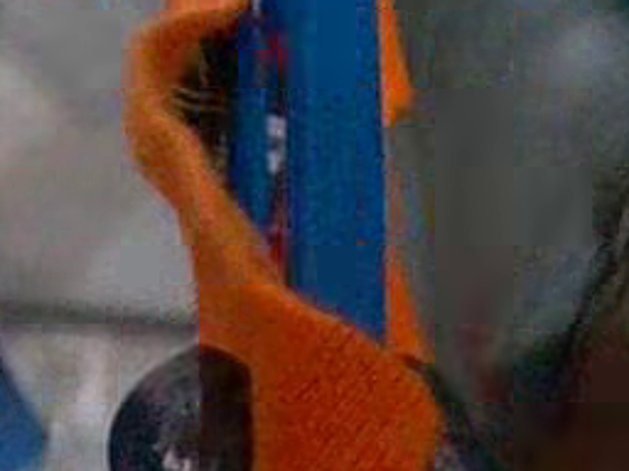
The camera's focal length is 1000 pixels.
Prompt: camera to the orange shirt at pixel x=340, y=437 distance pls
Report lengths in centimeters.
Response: 6.5

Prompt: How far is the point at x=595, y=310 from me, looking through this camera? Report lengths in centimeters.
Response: 50.9

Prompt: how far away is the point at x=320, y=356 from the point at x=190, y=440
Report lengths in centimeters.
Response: 1.1

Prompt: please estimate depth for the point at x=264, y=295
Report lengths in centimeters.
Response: 7.2

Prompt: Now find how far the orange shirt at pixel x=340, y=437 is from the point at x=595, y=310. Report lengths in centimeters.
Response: 46.5

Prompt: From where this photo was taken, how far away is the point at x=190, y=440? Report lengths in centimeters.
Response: 6.7

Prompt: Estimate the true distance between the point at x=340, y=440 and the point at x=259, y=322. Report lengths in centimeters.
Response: 1.1

